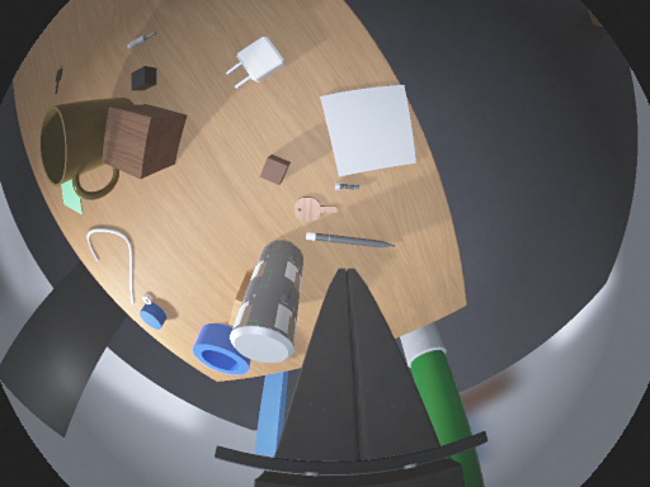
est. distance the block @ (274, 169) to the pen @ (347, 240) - 11.3 cm.
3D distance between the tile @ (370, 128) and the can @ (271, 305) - 18.3 cm.
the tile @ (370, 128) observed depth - 18.9 cm.
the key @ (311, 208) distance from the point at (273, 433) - 124.5 cm.
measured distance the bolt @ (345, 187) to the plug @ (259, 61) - 15.3 cm.
